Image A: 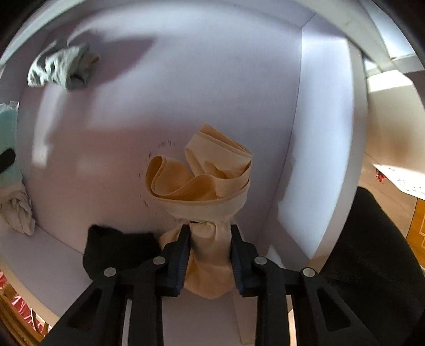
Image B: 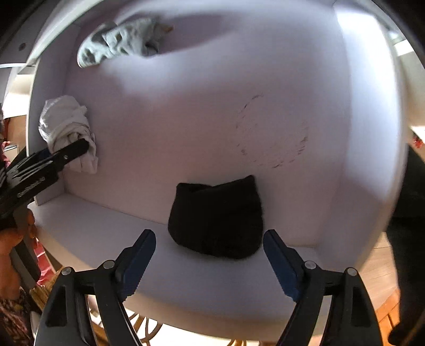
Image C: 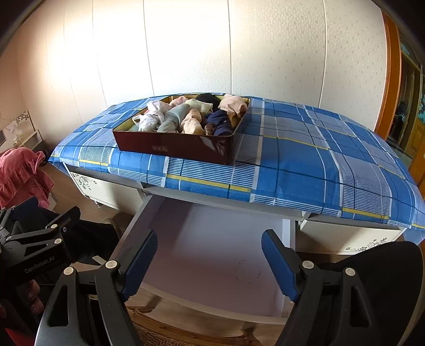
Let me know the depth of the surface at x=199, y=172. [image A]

100 millimeters

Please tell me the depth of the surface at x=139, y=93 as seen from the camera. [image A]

132 millimeters

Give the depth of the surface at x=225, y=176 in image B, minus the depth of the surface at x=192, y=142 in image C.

-100 millimeters

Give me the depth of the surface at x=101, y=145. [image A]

140 millimeters

